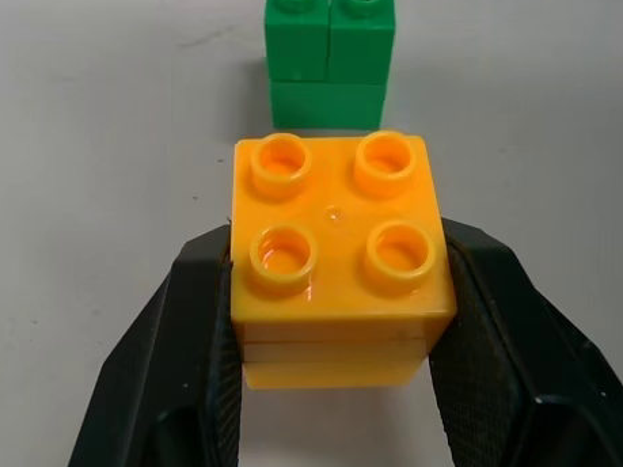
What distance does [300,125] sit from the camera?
0.486 ft

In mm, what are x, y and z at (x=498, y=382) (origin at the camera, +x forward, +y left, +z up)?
(66, -22, -18)

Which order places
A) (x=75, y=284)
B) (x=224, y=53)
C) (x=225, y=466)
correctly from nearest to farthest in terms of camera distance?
(x=225, y=466) → (x=75, y=284) → (x=224, y=53)

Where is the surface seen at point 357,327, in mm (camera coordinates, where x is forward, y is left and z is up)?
(80, -7, -14)

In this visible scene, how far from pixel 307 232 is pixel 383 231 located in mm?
11

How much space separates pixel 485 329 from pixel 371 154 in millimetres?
35

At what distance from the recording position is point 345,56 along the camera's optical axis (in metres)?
0.13

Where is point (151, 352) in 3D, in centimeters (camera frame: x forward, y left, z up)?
(6.5, 2.0, -1.4)

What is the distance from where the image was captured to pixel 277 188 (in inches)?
3.31

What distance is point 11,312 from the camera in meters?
0.12

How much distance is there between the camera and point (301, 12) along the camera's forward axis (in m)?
0.12

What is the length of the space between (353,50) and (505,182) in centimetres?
5.2

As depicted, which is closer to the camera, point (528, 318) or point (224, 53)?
point (528, 318)

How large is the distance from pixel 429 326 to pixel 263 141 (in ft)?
0.13

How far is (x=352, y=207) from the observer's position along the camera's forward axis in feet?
0.28

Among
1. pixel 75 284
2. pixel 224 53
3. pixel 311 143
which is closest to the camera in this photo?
pixel 311 143

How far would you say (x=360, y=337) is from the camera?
0.08 m

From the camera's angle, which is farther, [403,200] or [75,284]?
[75,284]

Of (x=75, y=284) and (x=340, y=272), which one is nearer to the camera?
(x=340, y=272)

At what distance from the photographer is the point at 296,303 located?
0.08 metres

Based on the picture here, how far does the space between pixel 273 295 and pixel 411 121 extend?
9.2 centimetres

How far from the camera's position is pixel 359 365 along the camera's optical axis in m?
0.10
